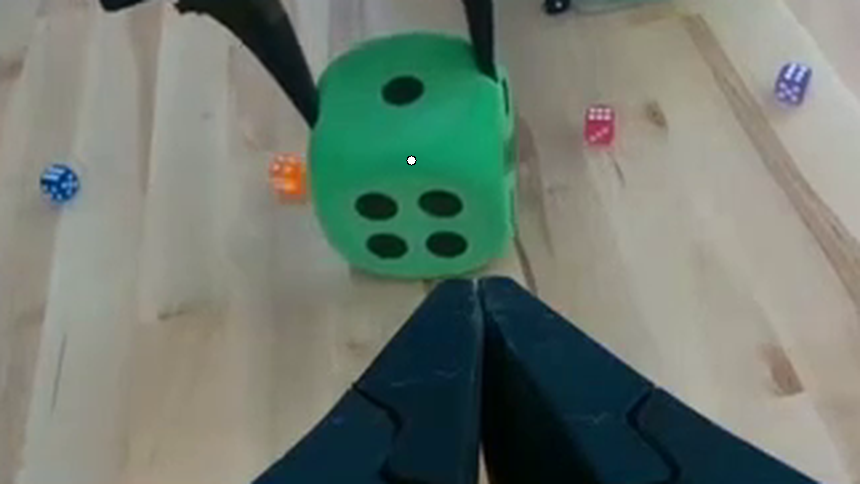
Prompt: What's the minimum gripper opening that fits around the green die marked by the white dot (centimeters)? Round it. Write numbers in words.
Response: Eight centimetres

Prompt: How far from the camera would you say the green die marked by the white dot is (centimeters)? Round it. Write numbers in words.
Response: Thirty-three centimetres

